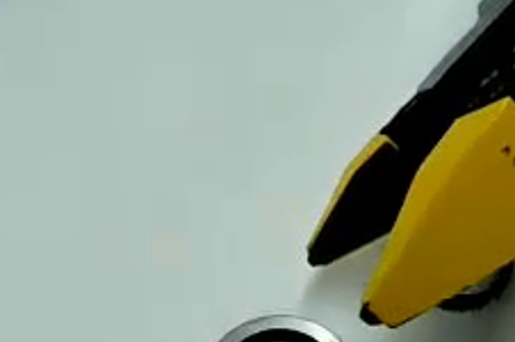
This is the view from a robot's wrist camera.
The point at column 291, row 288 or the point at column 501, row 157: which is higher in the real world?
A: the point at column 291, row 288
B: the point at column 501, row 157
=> B: the point at column 501, row 157
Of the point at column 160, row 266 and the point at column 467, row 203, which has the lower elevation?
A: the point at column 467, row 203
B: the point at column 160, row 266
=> B: the point at column 160, row 266
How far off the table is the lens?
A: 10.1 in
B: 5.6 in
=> B: 5.6 in
